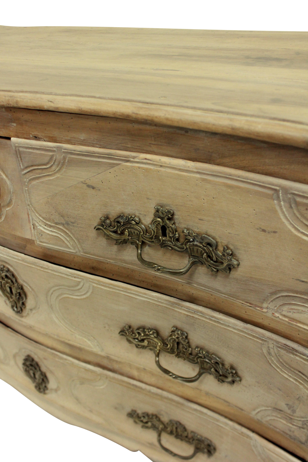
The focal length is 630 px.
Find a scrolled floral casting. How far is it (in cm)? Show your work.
Location: (169, 241)
Edges: (99, 219), (238, 263)
Apparent span = sqrt((238 - 99)^2 + (263 - 219)^2) = 146 px
Physical span: about 18.0 cm
Distance = focal length * physical span / apparent span = 630 * 18.0 / 146 = 77.7 cm
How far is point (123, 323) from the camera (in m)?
0.913
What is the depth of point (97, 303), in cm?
91.5
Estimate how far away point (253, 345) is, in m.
0.816
